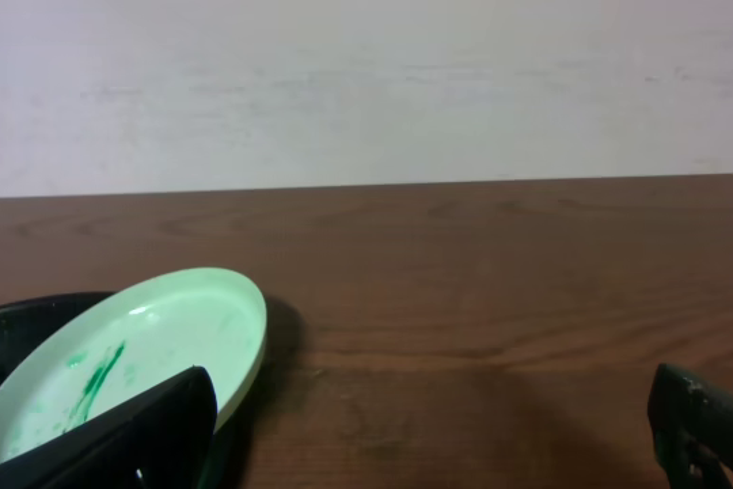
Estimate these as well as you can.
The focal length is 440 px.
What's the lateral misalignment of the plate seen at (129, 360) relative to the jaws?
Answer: left by 8.7 in
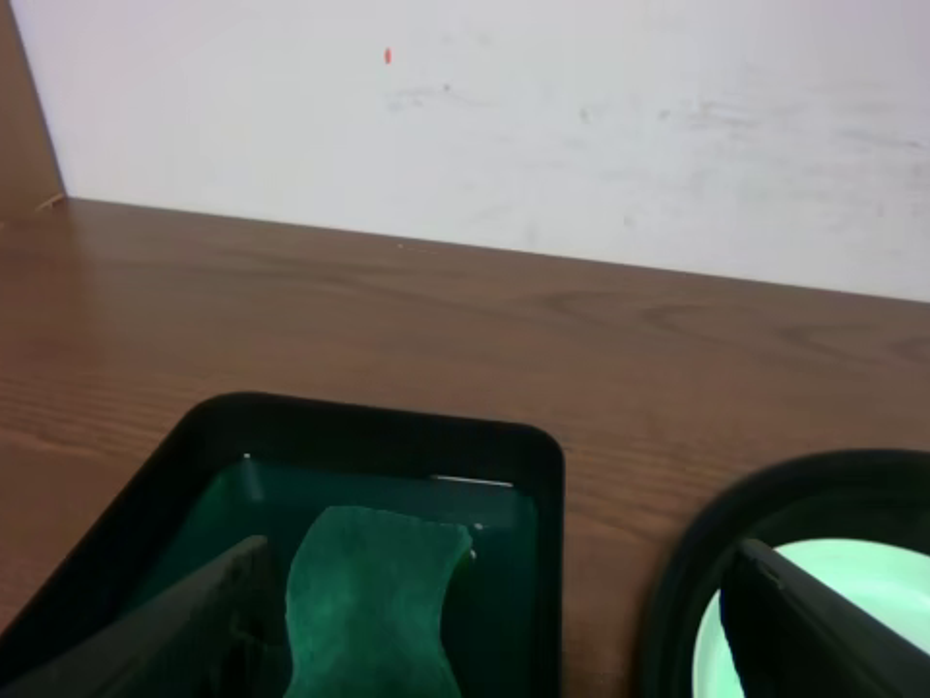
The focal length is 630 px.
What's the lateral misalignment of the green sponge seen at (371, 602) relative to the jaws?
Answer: left by 2.0 in
